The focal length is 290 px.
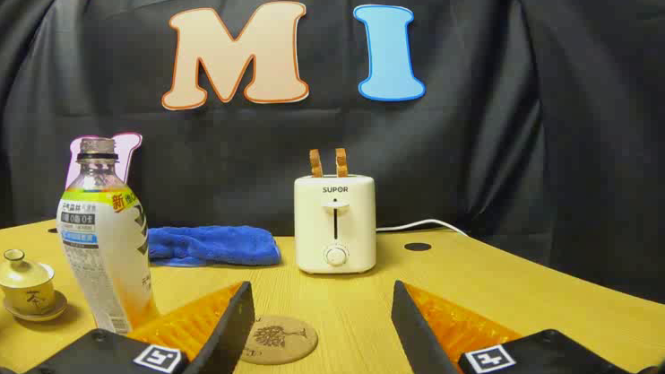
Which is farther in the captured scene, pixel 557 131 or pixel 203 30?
pixel 557 131

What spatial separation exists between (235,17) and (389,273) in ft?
2.895

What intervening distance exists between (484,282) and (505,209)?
2.203ft

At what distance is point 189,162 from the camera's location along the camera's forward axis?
0.779m

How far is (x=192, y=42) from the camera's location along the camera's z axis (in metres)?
0.695

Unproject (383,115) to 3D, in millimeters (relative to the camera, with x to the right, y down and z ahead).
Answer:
(155, -244, 838)

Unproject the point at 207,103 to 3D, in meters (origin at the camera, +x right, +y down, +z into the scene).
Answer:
(-0.364, -0.269, 0.751)

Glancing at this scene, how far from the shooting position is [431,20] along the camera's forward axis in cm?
81.6

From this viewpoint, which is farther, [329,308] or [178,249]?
[178,249]

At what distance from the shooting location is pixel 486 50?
2.714 feet

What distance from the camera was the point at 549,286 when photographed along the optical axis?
1.015 ft

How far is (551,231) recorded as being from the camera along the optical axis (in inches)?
33.65

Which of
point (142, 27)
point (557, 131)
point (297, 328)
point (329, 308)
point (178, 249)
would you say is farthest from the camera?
point (557, 131)

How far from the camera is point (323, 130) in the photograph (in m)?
0.816

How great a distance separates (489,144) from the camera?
2.895ft

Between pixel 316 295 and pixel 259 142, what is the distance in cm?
55.5

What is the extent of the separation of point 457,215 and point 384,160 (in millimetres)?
331
